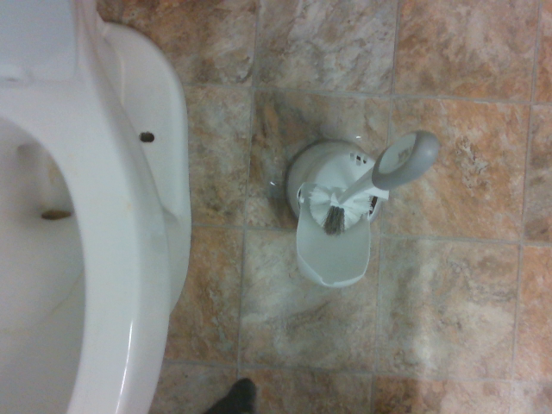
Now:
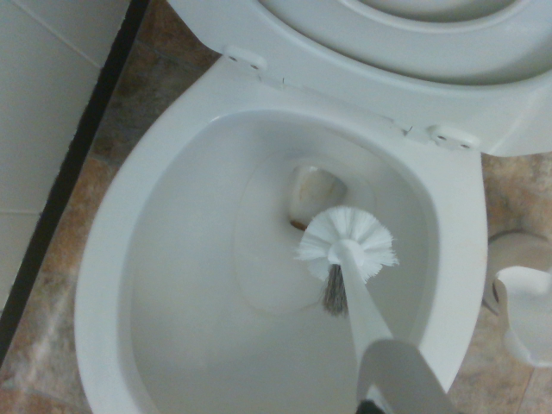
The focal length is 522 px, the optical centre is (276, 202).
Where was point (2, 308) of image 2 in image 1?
out of view
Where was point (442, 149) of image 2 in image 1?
[38, 88]
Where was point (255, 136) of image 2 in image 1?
out of view
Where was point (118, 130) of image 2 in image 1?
out of view
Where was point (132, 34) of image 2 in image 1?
out of view
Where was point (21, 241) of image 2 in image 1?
out of view
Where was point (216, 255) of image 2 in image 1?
out of view
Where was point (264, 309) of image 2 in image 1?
[8, 323]
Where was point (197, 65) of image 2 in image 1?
out of view
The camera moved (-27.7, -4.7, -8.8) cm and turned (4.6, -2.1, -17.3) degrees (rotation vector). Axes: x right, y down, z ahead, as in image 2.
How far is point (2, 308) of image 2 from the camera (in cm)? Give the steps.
In image 1: out of view, so can't triangulate
Depth by eye: about 78.7 cm
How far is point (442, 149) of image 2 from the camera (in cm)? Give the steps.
In image 1: (38, 88)
Lens distortion: small
Without the rotation = (38, 88) rotated by (-4.6, 2.1, 17.3) degrees = (101, 72)
Shift in x = 101 - 442 = -341 px
Pixels from centre = 101 - 276 = -175 px
Depth = (focal length * move right - pixels from centre * move ahead) / shift = (522 * (-27.7) - (-175) * (-8.8)) / (-341) = (-14459.4 - 1540) / (-341) = -15999.4 / (-341) = 46.9 cm
